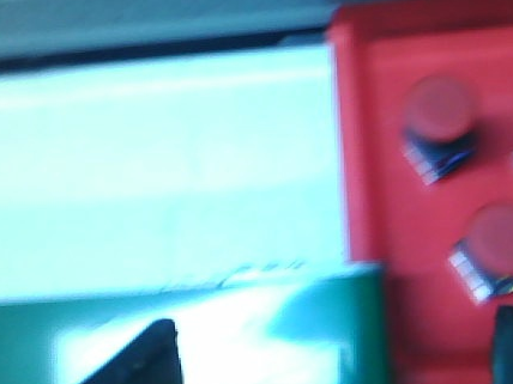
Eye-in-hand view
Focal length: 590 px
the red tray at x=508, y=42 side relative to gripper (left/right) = right
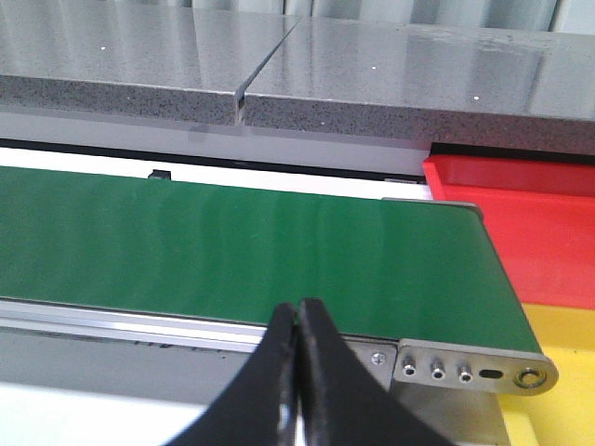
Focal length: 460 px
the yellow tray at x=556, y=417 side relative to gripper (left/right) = right
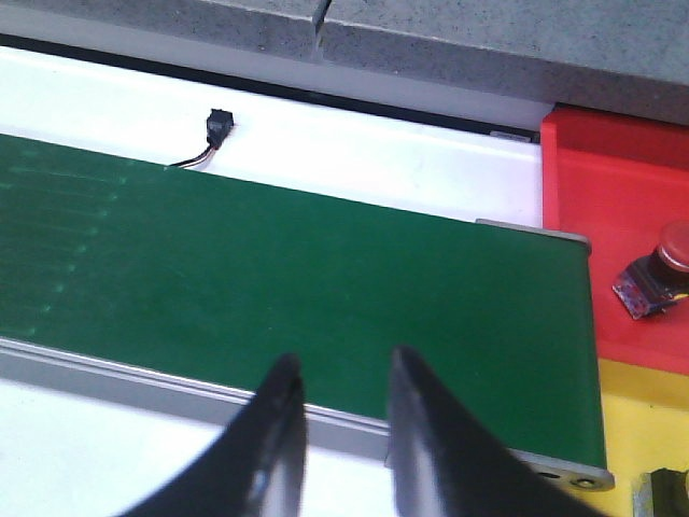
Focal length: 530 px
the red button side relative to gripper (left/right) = right
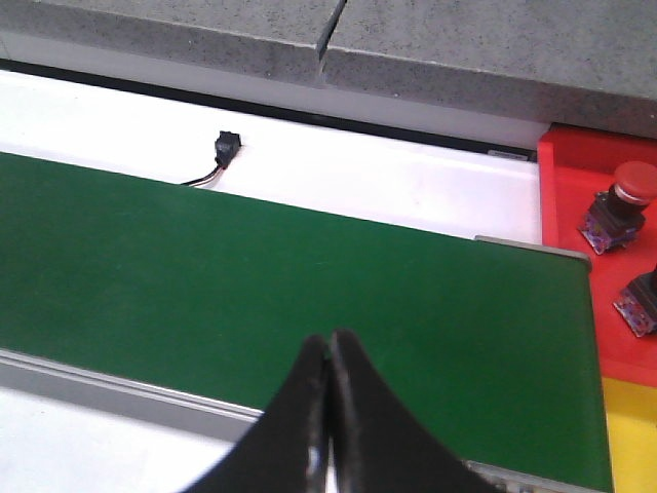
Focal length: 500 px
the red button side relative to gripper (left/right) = right
